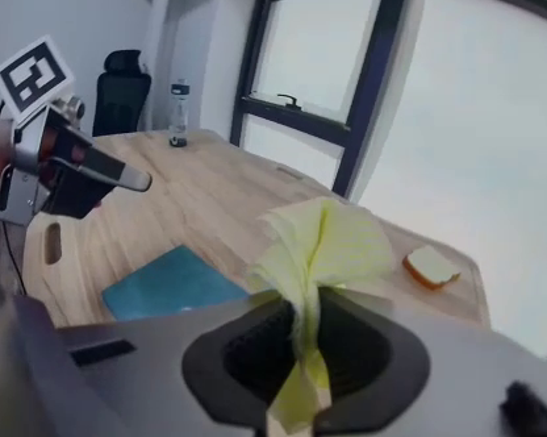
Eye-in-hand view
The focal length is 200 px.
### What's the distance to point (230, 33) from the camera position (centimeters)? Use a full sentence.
From the lens, point (230, 33) is about 94.4 cm away.

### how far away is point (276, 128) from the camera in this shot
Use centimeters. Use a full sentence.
From where the picture was taken, point (276, 128) is about 117.7 cm away.

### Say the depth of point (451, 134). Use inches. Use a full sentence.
The estimated depth of point (451, 134) from the camera is 22.3 in.

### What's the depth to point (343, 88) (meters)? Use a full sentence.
From the viewpoint of this photo, point (343, 88) is 0.831 m away.

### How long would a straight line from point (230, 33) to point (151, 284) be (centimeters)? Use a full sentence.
Measured in 3D, the distance from point (230, 33) to point (151, 284) is 141.6 cm.

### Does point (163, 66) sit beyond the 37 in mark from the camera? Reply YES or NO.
YES

